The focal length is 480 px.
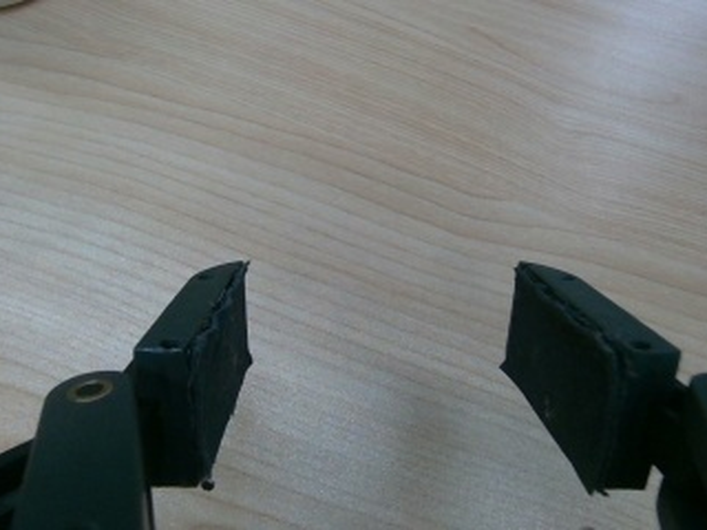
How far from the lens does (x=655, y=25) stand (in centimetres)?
24.3

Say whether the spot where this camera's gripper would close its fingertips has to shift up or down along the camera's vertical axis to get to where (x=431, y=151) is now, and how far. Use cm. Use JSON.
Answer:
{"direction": "up", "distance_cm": 4.8}

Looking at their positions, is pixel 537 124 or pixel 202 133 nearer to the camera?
pixel 202 133

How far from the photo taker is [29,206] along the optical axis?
144mm

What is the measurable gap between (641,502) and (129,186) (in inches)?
6.71

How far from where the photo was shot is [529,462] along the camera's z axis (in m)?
0.125

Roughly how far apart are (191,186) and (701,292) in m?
0.171

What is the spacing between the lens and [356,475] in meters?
0.117

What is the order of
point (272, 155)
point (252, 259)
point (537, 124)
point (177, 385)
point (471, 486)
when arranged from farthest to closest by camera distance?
point (537, 124)
point (272, 155)
point (252, 259)
point (471, 486)
point (177, 385)

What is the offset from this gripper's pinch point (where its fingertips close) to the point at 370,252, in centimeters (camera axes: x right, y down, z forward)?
(0.0, -1.0, 3.9)

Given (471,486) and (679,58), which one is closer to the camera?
(471,486)

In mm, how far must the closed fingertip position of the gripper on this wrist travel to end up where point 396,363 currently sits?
31

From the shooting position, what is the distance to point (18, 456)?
60 millimetres

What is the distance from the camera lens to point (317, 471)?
0.383 ft

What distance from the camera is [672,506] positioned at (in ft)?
0.218

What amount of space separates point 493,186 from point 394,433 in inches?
3.76

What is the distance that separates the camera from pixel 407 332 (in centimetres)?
13.9

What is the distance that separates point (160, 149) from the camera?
163 millimetres

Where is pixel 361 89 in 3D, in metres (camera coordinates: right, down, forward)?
(0.003, -0.070, 0.191)

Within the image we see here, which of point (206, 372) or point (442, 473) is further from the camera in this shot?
point (442, 473)

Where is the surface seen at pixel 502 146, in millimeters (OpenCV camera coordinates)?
(57, -45, 184)

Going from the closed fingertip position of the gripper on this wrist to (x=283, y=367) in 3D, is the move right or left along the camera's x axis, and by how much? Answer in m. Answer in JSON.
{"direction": "left", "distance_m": 0.024}

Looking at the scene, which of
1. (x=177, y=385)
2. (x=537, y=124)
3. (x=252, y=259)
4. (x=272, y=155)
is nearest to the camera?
(x=177, y=385)

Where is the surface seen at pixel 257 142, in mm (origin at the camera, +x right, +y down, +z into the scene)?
(-34, -44, 170)

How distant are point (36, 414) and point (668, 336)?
0.179 m

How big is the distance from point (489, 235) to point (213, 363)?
0.112m

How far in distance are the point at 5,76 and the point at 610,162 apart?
0.230 meters
